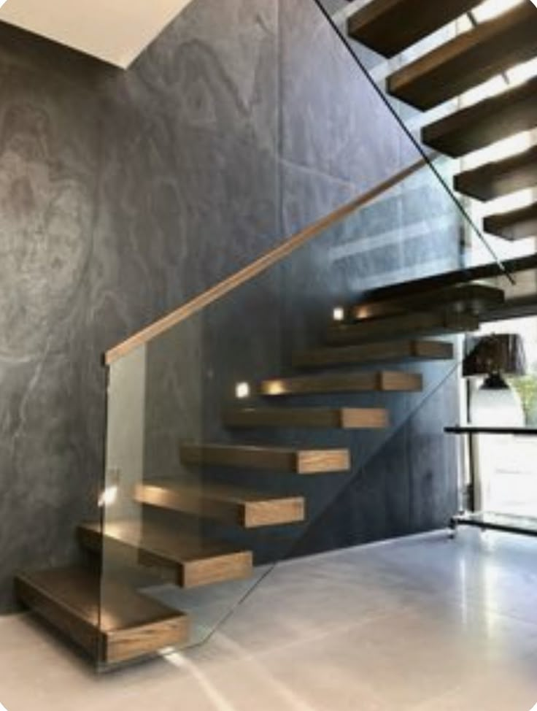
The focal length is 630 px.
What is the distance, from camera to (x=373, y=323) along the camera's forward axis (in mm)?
3629

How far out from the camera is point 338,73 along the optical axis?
16.0 ft

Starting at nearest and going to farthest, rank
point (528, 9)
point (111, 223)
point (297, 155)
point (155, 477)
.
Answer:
point (528, 9) → point (155, 477) → point (111, 223) → point (297, 155)

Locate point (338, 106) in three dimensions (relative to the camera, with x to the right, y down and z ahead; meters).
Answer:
(0.54, -1.92, 4.84)

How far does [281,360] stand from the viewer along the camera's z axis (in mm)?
3291

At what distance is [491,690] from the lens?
2.17 meters

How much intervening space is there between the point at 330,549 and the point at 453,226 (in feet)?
7.56

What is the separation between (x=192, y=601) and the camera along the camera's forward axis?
8.75 feet

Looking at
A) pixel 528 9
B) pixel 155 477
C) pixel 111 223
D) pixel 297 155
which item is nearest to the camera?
pixel 528 9

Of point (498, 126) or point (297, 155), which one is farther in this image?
point (297, 155)

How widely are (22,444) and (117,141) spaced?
5.78ft

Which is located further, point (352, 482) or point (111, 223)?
point (352, 482)

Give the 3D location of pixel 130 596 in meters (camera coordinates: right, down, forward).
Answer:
(-0.56, 0.99, 2.57)

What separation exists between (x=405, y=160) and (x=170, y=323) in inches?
131

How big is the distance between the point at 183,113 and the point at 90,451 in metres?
2.13

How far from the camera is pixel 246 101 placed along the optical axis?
423cm

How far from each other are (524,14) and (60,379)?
263 cm

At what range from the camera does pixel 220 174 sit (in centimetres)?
404

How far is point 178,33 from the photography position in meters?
3.90

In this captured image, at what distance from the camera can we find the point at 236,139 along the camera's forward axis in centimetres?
413

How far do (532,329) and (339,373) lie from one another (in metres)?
2.57

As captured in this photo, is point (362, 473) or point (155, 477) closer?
point (155, 477)

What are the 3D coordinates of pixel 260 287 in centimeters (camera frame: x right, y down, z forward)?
(-4, -35, 321)
